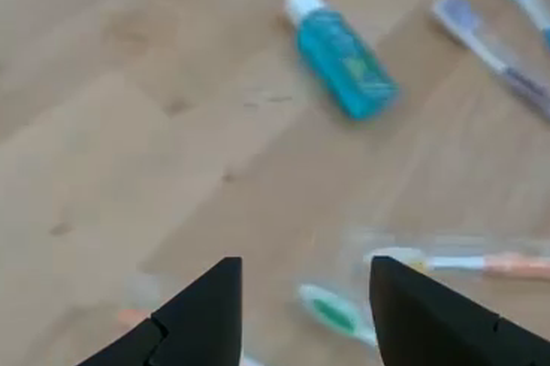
[request] does the gripper's pointing line pass within 3.3 cm of the green-bristled toothbrush at (337, 312)
[reply] No
[request] does the gripper's pointing line pass within 2 cm of the blue bottle at (337, 54)
[reply] No
[request] In the direction the fingers point, how far is the blue bottle at (337, 54) ahead of the jaws (centimeters)? Roughly is fine.
[reply] 19 cm
[request] Where along the depth axis is the green-bristled toothbrush at (337, 312), counting from the camera (centimeters)? Roughly is fine.
[reply] 22 cm
